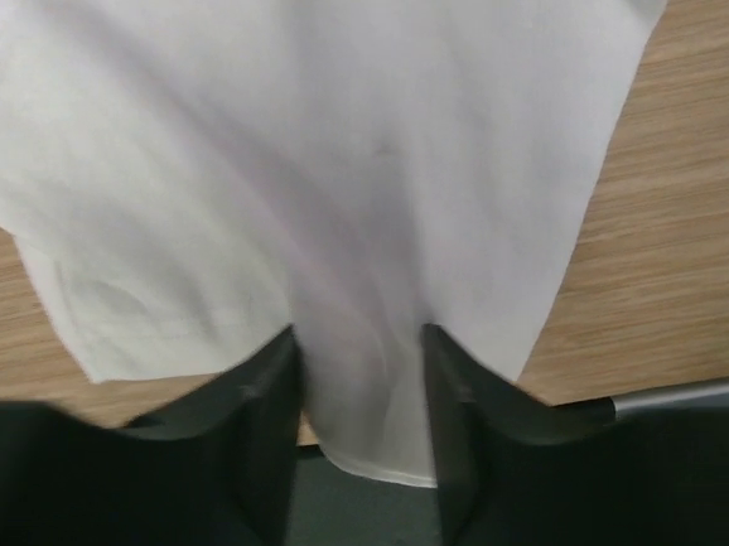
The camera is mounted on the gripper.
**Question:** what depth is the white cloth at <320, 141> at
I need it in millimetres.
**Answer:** Close to 131 millimetres.

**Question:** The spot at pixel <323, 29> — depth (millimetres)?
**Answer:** That's 121 millimetres.

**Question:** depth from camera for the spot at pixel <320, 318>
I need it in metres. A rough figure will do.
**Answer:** Estimated at 0.15 metres.

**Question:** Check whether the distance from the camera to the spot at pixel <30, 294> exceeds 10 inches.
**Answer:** no

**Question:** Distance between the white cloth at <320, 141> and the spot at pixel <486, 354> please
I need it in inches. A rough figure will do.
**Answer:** Best guess: 3 inches.

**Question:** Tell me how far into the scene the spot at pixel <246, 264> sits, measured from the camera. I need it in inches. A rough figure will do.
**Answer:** Roughly 6 inches from the viewpoint.

